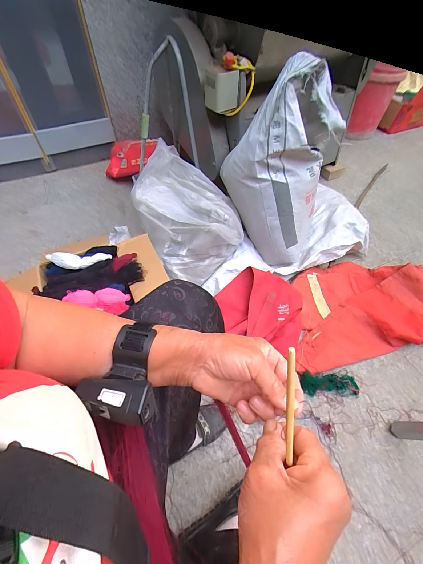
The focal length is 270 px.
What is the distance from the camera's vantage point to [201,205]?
2.749 ft

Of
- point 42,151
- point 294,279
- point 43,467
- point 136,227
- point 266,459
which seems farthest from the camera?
point 42,151

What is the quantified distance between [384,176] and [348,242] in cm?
77.0

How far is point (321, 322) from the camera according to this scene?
859 mm

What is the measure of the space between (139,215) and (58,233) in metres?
0.506

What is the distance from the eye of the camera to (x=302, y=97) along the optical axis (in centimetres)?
79.5

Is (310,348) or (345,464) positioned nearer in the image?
(345,464)

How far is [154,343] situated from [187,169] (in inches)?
28.36

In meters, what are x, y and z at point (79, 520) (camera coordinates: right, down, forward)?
(-0.071, 0.127, 0.142)

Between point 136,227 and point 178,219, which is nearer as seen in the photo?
point 178,219

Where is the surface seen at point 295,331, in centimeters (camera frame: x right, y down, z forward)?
(25.9, 15.3, 82.7)

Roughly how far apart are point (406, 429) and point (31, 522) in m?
0.811

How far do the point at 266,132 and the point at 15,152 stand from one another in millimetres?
1118

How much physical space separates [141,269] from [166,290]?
0.957 ft

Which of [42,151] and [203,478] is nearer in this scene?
[203,478]

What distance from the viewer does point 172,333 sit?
0.913 feet

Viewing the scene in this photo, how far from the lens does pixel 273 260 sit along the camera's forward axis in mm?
955

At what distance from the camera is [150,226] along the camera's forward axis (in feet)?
2.697

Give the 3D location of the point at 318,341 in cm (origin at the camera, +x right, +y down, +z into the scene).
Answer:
(33.1, 18.6, 83.1)

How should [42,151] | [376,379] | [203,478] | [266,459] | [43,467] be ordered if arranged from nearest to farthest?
[43,467] → [266,459] → [203,478] → [376,379] → [42,151]

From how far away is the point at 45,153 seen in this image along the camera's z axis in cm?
123.4

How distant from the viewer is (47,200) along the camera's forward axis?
3.945ft

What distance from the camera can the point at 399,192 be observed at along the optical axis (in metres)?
1.343
